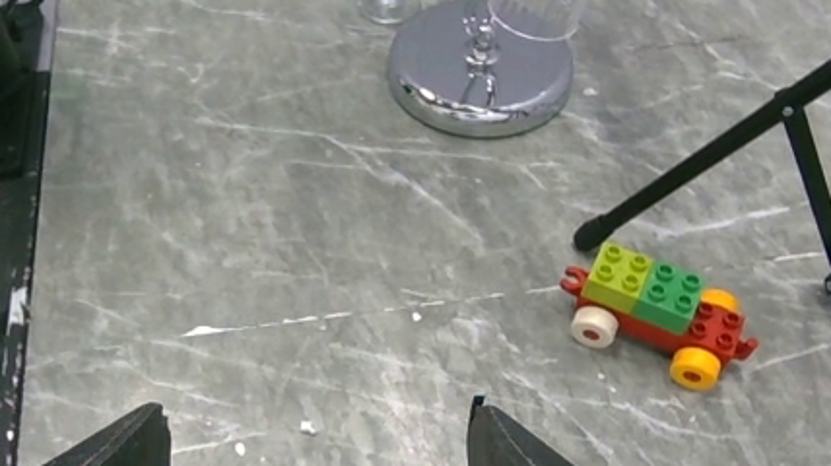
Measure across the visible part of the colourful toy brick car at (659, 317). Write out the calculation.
Actual size ≈ 11.9 cm
Endpoints: (564, 278), (749, 355)
Size in pixels = √((749 - 564)² + (355 - 278)²) = 200 px
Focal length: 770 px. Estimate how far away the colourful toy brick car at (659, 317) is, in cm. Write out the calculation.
Distance from the camera = focal length · actual size / size in pixels = 770 · 11.9 / 200 = 45.8 cm
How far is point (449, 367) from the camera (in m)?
0.480
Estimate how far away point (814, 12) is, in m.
0.652
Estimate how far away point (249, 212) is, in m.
0.548
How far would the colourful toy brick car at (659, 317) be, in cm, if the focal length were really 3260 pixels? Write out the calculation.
Distance from the camera = focal length · actual size / size in pixels = 3260 · 11.9 / 200 = 194.0 cm
